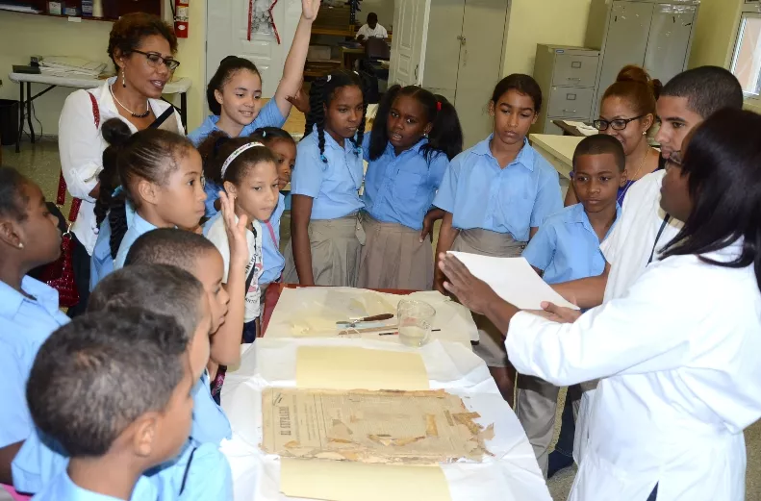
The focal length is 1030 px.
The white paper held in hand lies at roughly 7.1 ft from the camera.
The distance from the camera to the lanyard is 6.8 ft.
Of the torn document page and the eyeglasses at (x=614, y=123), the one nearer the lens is the torn document page.
